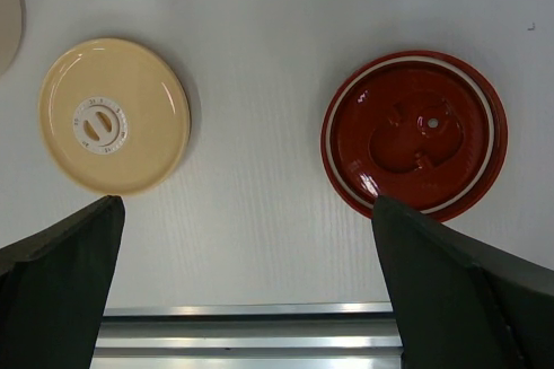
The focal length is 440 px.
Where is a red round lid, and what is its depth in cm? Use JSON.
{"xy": [416, 125], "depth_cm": 29.3}
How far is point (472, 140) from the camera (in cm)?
28.7
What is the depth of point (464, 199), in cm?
29.5
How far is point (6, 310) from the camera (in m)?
0.079
